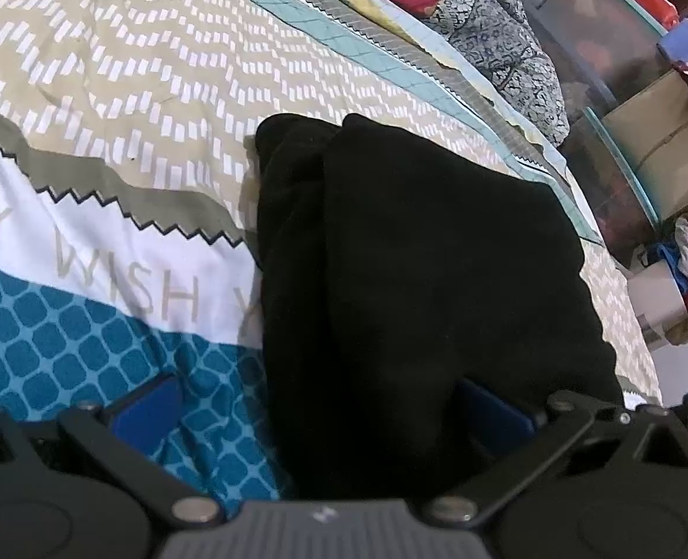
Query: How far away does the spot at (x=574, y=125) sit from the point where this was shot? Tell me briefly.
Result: 1007 millimetres, roughly.
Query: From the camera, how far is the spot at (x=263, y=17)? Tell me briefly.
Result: Depth: 328 millimetres.
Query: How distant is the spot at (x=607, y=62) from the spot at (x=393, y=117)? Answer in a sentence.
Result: It's about 1078 millimetres.
